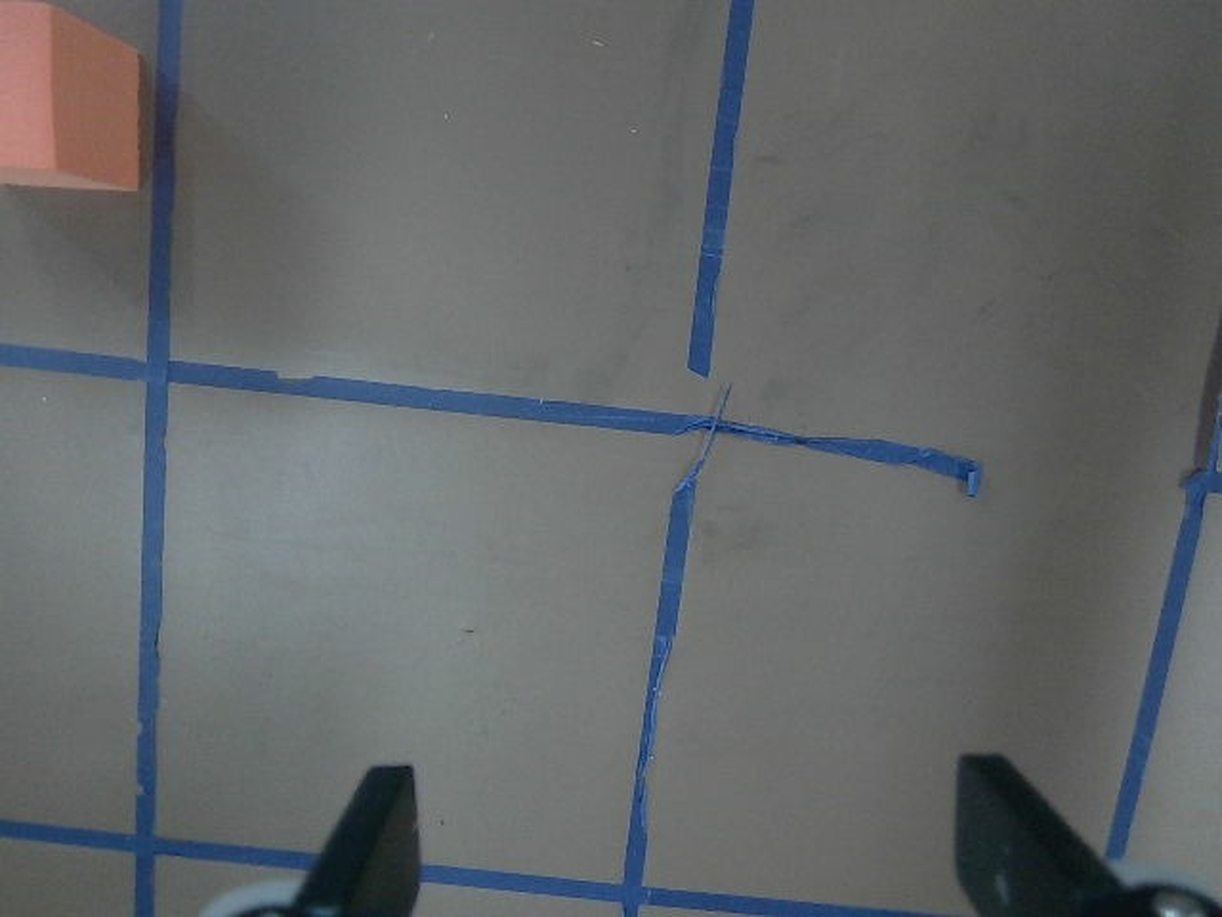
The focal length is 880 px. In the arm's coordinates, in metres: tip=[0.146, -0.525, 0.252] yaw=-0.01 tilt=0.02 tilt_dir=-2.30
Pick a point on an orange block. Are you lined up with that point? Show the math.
Orange block: pixel (69, 77)
Where the gripper would land: (648, 525)
Offset right in the image ≈ -0.223 m
Offset up in the image ≈ 0.189 m
Image right, in the arm's axes = (cos(yaw), sin(yaw)) = (cos(-0.01), sin(-0.01)) = (1.000, -0.010)
Image up, in the arm's axes = (-sin(yaw), cos(yaw)) = (0.010, 1.000)
Move = offset right · image right + offset up · image up = -0.223 · (1.000, -0.010) + 0.189 · (0.010, 1.000) = (-0.221, 0.191) m
New position = tip + move = (0.146, -0.525) + (-0.221, 0.191) = (-0.075, -0.334) m
Length of the move = √((-0.221)² + 0.191²) = 0.292 m
Lined up (within 0.02 m)? 0.292 ≥ 0.02, so no
